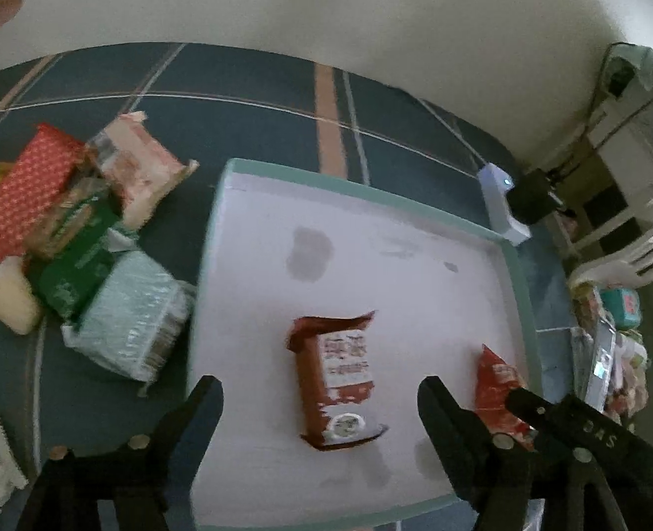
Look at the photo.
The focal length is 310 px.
does the tabletop located at 269,92 exceed 0.1 m in distance from the camera
A) No
B) Yes
B)
I need to know which is nearer the camera, the spot at pixel 431,265 or the tray located at 240,236.
A) the spot at pixel 431,265
B) the tray located at 240,236
B)
What's the depth of the spot at pixel 365,75 in this frame?
A) 0.635 m
B) 0.264 m
C) 0.409 m
D) 0.170 m
C)
is the camera less than 0.5 m away from the spot at pixel 514,371
A) Yes
B) No
A)
How far is the tabletop located at 269,92 located from the tray located at 240,236?
A) 0.202 m
B) 0.291 m
C) 0.139 m
D) 0.421 m
A)
